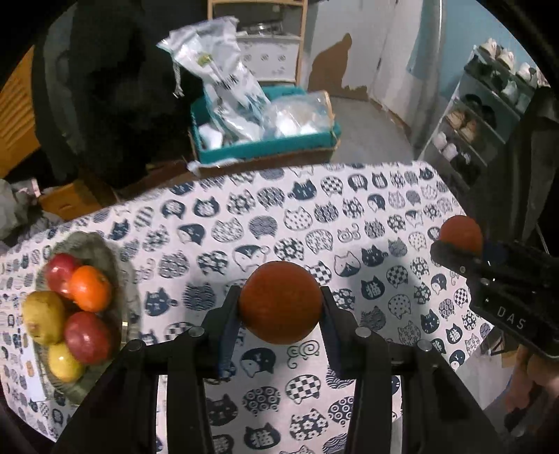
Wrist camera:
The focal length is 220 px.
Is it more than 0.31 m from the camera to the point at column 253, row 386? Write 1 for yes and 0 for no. 0
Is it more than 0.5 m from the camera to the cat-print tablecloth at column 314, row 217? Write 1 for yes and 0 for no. 0
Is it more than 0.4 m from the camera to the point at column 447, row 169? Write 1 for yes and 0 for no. 1
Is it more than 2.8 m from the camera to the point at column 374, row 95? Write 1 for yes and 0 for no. 0
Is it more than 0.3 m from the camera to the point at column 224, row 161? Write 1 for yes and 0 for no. 1
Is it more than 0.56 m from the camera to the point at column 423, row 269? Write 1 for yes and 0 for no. 0
